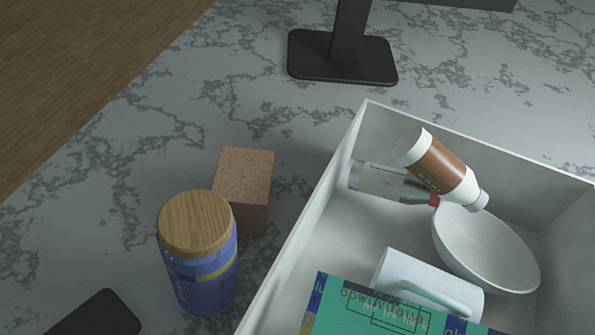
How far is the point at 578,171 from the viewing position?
2.141 feet

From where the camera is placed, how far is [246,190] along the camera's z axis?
1.526 ft

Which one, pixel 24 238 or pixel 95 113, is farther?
pixel 95 113

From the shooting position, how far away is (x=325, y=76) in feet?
2.41

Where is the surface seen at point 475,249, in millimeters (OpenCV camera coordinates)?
(240, 110, 522)

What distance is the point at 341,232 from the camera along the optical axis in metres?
0.52

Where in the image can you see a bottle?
[390, 184]

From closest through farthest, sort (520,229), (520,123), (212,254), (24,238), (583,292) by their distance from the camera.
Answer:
(212,254)
(583,292)
(24,238)
(520,229)
(520,123)

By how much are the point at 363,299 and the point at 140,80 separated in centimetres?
55.0

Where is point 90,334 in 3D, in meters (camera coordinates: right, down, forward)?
(-0.217, 0.175, 0.407)

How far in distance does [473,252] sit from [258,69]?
488mm

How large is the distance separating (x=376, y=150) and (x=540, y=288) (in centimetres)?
27.4

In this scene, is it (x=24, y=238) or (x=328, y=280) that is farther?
(x=24, y=238)

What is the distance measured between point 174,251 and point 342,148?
238 mm

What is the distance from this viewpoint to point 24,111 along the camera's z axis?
59.92 inches

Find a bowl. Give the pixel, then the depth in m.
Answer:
(484, 250), 0.523 m

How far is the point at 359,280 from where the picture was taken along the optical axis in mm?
483

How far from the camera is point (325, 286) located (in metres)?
0.36

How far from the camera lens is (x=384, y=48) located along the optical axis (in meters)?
0.82

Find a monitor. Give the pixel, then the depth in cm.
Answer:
(346, 43), 73.5 cm

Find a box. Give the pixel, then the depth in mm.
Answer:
(246, 186), 469 mm
